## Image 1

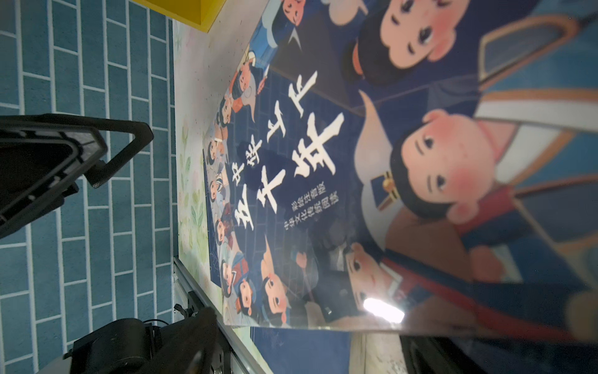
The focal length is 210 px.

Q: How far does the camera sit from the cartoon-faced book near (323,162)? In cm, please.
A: approx. 9.7cm
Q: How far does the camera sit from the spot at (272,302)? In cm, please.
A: approx. 13.4cm
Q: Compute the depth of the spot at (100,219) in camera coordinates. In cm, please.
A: approx. 49.3cm
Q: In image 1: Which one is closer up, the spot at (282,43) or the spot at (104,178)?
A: the spot at (282,43)
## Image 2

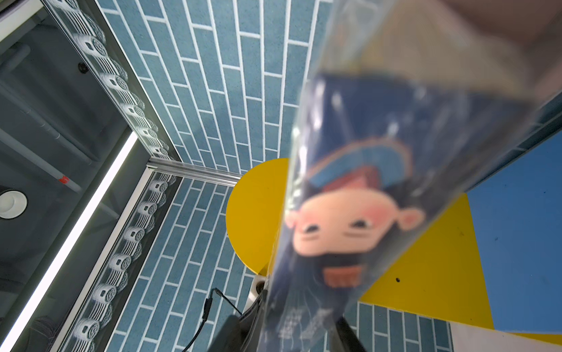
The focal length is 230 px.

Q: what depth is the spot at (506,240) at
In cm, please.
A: approx. 31.1cm
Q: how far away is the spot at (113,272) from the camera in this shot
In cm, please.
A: approx. 61.5cm
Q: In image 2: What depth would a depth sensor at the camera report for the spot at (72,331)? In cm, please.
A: approx. 54.0cm
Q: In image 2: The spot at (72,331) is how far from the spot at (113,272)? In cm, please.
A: approx. 14.2cm
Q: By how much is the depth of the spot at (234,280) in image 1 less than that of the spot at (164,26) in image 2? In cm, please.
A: 23.6cm
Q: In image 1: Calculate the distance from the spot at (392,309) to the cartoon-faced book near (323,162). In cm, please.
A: approx. 6.0cm
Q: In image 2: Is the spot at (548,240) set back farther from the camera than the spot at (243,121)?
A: no
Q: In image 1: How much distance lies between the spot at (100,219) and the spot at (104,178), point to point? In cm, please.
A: approx. 42.4cm
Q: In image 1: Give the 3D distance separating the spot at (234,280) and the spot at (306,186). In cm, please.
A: approx. 12.4cm
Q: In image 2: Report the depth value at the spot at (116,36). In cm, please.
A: approx. 45.1cm
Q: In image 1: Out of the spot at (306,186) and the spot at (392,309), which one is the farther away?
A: the spot at (306,186)
